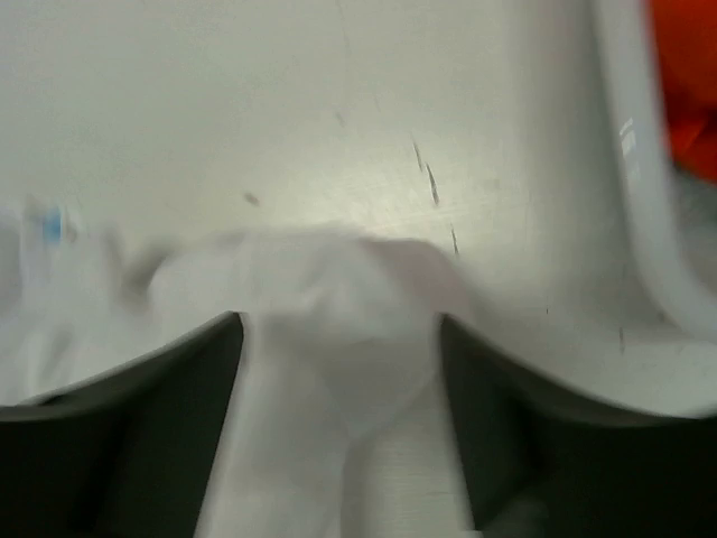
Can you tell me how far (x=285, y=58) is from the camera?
27.0 cm

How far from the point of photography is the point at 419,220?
25.9cm

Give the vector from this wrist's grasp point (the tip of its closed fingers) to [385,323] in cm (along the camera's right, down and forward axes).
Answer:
(2.2, 1.1, 10.8)

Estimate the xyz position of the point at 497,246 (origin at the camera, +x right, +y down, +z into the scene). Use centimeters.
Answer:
(8.0, -1.7, 25.1)

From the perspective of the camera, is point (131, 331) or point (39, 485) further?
point (131, 331)

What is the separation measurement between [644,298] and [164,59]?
0.326m

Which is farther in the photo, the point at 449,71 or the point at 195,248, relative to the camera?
the point at 195,248

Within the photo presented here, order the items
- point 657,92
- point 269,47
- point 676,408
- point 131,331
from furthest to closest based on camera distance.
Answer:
point 131,331, point 269,47, point 676,408, point 657,92

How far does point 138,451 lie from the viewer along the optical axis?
7.7cm

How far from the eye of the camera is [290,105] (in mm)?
270

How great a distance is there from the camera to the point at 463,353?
0.112 m

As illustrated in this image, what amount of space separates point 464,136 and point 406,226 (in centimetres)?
6.2

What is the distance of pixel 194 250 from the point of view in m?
0.287

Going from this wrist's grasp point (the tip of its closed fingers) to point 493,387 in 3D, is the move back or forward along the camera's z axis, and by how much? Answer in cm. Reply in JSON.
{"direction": "back", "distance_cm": 6.3}

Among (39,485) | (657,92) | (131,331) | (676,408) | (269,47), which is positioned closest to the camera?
(39,485)

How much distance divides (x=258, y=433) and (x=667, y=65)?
0.278 meters

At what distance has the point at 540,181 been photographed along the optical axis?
245 mm

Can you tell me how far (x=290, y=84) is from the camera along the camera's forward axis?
0.270 meters

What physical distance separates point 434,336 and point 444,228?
64mm

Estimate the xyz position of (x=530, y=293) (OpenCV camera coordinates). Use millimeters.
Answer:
(97, 10, 249)

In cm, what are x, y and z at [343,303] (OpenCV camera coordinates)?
(-0.9, 1.6, 26.2)

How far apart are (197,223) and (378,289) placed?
0.127 metres

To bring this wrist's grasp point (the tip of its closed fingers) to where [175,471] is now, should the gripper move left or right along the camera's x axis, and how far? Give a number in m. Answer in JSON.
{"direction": "left", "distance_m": 0.033}

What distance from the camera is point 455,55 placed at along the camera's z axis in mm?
251

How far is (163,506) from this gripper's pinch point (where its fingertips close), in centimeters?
7.5

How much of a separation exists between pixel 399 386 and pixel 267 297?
3.84 inches

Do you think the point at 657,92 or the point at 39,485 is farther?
the point at 657,92
